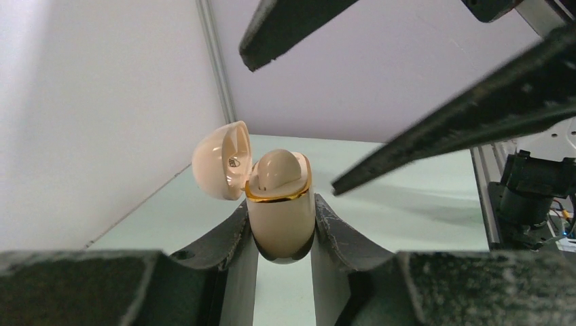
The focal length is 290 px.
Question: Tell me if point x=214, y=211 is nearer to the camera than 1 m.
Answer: yes

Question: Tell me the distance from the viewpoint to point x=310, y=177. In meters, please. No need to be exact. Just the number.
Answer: 0.10

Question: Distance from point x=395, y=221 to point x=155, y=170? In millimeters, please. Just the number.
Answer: 584

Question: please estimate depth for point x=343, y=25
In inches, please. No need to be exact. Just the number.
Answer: 29

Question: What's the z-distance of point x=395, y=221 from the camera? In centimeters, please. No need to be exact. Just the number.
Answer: 53

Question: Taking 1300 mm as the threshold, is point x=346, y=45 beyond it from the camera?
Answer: no

